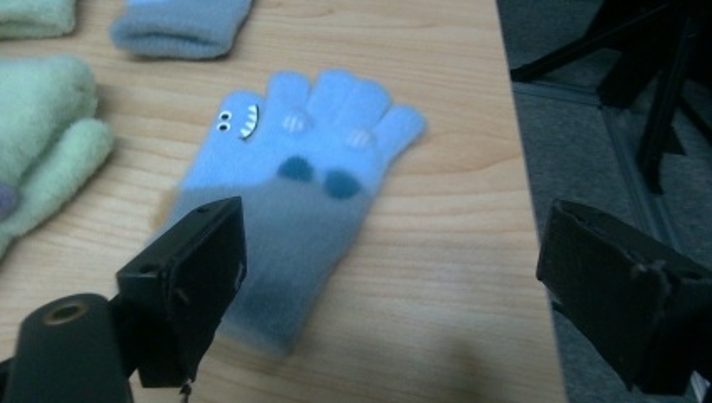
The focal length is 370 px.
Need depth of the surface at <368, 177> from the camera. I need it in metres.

~0.143 metres

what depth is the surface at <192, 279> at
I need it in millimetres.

~69 millimetres

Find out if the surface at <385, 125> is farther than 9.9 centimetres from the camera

yes

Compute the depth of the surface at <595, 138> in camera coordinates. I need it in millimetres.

~1085 millimetres

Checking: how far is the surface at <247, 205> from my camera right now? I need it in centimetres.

~13.0 centimetres

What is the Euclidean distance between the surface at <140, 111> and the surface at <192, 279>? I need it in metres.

~0.136 metres

